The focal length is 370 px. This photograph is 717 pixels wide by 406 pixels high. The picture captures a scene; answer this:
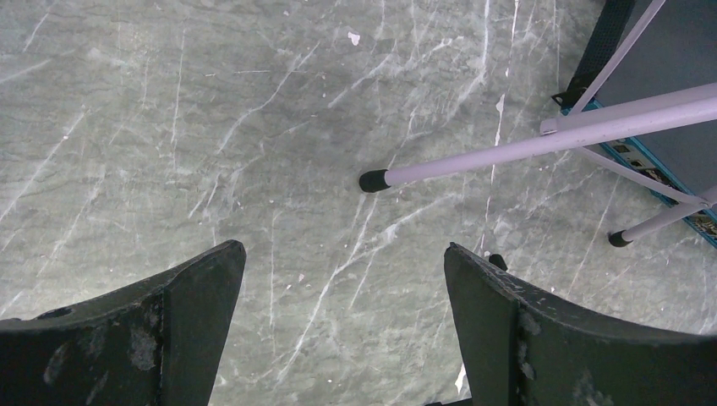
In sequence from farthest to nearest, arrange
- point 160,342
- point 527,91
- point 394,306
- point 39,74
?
point 527,91, point 394,306, point 39,74, point 160,342

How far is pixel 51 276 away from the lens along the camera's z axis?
0.842 ft

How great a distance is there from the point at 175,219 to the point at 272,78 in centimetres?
14.0

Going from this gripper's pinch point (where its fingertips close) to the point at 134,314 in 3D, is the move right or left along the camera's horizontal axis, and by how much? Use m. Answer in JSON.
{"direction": "left", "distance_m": 0.041}

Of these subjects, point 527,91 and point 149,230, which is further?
point 527,91

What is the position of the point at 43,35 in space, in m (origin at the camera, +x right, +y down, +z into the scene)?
(-0.217, -0.118, 0.250)

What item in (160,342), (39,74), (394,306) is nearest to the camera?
(160,342)

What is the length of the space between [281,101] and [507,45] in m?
0.263

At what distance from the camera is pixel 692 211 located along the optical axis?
1.122 ft

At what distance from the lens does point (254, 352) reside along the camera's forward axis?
0.311 metres

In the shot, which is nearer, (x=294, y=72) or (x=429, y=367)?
(x=294, y=72)

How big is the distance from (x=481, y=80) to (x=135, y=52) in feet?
1.056

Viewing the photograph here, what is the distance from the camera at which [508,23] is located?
0.400 meters

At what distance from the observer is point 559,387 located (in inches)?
2.56

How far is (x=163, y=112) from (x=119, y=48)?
0.173 ft

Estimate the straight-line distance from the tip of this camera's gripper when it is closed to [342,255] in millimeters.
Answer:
190

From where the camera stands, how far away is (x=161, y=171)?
0.280 meters

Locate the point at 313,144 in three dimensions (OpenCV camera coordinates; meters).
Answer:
(-0.039, -0.054, 0.323)

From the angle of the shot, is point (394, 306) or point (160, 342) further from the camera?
point (394, 306)

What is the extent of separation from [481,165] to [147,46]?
0.268 meters

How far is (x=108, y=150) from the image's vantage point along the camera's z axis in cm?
26.7

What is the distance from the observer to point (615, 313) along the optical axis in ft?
1.582

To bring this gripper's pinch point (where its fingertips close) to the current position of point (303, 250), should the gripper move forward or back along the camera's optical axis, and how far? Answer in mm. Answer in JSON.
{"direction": "forward", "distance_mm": 174}

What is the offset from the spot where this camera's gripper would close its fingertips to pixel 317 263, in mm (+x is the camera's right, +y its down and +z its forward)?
(-30, 35, 179)

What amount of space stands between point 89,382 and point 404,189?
31.3 cm

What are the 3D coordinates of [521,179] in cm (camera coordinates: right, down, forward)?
(18.6, -2.9, 41.4)

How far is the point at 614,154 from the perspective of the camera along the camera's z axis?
1.521 ft
